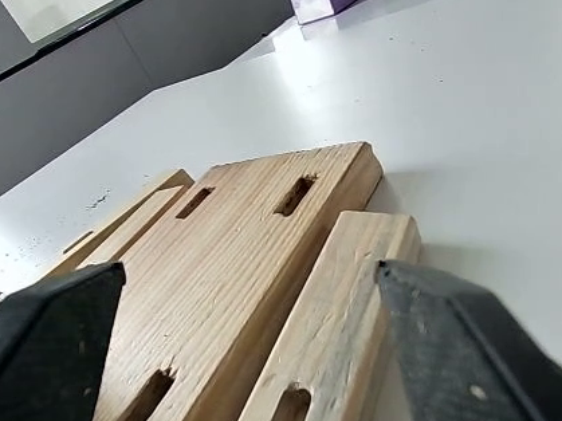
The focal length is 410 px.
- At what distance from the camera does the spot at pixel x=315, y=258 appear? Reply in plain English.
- 0.190 metres.
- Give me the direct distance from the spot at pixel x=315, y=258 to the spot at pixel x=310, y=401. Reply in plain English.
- That's roughly 0.071 metres.
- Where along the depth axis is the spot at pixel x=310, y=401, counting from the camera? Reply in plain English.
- Looks like 0.133 metres.
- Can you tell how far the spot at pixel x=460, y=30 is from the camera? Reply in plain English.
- Roughly 0.389 metres from the viewpoint.
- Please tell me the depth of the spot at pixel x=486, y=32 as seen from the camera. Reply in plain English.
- Roughly 0.358 metres from the viewpoint.
